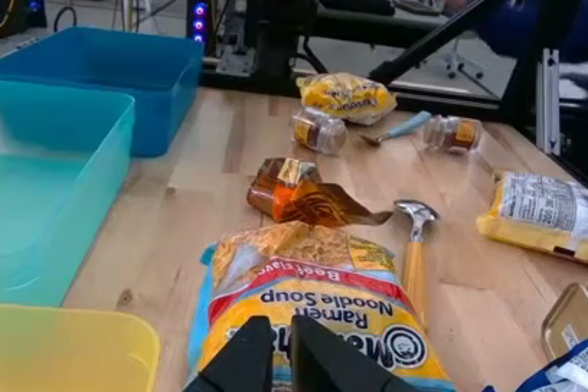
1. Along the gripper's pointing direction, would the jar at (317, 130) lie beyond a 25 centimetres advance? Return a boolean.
true
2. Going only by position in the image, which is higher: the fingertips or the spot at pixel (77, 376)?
the fingertips
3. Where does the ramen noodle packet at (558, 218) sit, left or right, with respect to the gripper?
right
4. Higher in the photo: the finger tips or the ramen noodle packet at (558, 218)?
the ramen noodle packet at (558, 218)
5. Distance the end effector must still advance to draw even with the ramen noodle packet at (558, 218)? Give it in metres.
0.263
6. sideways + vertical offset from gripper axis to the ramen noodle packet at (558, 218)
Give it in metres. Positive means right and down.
[0.244, 0.046]
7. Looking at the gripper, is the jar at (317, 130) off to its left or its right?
right
